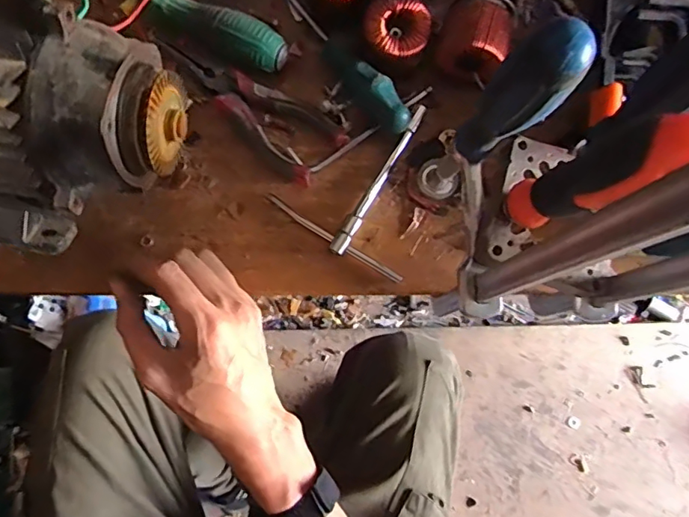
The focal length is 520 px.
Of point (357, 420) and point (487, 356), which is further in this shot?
point (487, 356)

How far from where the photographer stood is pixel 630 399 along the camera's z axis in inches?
42.15

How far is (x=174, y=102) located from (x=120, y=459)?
15.21 inches

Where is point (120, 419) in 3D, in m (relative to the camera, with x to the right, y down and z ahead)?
(-0.234, 0.168, 0.530)

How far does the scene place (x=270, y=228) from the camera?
383 mm

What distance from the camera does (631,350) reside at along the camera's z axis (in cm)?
109.9

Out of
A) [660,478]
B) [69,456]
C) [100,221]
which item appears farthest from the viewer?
[660,478]

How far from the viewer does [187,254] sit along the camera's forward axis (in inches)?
13.32

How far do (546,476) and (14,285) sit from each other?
3.277 ft

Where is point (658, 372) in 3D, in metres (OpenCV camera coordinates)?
(0.651, 0.237, 1.093)

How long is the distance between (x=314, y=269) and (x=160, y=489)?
0.32 metres

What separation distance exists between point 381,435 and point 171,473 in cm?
23.0

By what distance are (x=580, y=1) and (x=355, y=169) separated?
22.2 centimetres

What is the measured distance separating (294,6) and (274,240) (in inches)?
7.50

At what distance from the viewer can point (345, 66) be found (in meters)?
0.38

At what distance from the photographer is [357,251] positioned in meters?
0.38

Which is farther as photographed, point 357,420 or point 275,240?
point 357,420

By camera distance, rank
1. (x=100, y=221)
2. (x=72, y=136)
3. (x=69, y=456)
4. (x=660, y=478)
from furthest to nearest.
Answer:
(x=660, y=478)
(x=69, y=456)
(x=100, y=221)
(x=72, y=136)

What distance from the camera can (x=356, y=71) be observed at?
1.250ft

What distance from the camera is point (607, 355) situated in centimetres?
109.1

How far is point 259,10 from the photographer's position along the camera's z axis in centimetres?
41.6

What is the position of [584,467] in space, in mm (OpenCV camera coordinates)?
(466, 407, 1013)

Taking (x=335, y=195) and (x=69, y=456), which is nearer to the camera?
(x=335, y=195)
